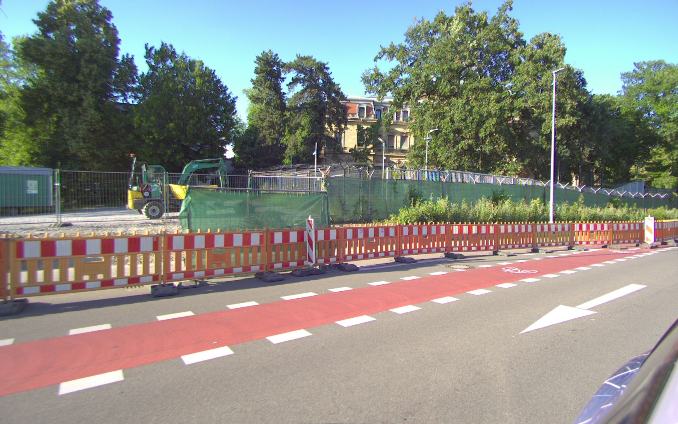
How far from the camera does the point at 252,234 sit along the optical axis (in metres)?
7.74

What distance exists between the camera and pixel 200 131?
2934cm

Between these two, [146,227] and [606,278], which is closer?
[606,278]

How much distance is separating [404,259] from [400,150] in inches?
2322

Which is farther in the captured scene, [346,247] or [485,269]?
[346,247]

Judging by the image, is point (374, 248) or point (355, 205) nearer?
point (374, 248)

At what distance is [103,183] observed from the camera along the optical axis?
27.8 metres

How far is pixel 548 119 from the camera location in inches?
1211

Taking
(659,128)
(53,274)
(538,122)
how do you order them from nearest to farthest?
(53,274)
(538,122)
(659,128)

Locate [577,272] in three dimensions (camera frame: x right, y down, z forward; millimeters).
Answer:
(5815, 1491, 8371)

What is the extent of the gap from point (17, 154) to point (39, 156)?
66.2 feet

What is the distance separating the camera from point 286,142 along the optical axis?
5838cm

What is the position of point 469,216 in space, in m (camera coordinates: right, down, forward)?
(6.47, 0.38, 16.85)

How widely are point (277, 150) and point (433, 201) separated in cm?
4319

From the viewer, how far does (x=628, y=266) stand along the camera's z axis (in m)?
9.34

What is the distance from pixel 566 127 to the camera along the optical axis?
30.7 metres

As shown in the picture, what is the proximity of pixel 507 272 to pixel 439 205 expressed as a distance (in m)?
8.09

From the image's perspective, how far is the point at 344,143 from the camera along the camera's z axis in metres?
65.1

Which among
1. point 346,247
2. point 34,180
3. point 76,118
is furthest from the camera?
point 76,118

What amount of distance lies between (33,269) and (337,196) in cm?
1041

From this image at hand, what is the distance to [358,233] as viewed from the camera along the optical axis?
9.64 metres

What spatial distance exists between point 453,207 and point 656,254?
284 inches

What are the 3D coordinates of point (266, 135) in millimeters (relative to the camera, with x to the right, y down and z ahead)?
(-9318, -9539, 47709)
